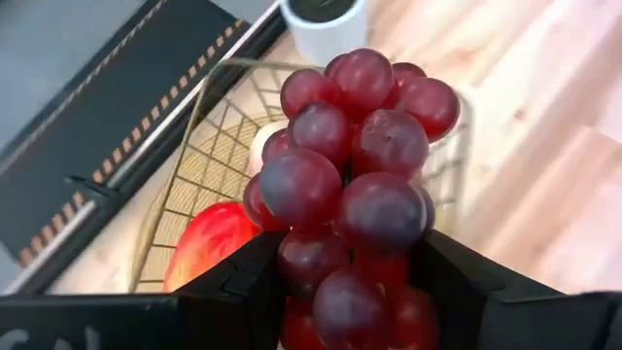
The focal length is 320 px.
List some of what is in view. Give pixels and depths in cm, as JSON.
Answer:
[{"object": "grapes", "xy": [355, 165], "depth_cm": 8.8}]

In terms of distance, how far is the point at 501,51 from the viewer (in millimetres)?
372

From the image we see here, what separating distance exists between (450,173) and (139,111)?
143.6 centimetres

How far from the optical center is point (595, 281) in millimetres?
299

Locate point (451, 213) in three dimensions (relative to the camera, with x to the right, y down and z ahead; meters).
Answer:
(0.148, 0.038, 0.337)

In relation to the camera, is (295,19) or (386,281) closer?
(386,281)

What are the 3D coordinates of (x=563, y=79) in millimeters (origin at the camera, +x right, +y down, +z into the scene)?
(281, -111, 351)

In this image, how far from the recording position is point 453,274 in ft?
0.227

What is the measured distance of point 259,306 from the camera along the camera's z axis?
67 millimetres

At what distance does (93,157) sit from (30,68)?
2.664 feet

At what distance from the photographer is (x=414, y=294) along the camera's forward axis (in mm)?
79

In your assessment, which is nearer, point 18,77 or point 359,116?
point 359,116

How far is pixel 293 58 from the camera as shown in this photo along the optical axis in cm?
41.9

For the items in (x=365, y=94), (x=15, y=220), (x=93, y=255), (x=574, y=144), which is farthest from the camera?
(x=15, y=220)

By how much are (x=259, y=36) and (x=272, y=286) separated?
16.22 inches

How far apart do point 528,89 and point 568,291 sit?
8.52 inches

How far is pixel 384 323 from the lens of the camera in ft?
0.235

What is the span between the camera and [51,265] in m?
0.386
